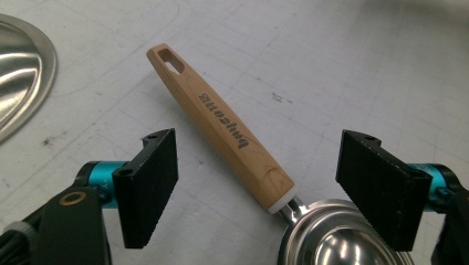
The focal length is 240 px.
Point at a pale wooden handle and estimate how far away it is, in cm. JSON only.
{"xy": [264, 179], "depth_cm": 12.0}
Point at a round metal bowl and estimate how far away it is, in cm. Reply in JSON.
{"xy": [28, 56], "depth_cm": 16.2}
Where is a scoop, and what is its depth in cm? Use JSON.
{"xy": [331, 236], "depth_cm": 11.8}
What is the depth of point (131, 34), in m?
0.192
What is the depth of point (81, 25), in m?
0.192
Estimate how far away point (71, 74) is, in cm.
16.4
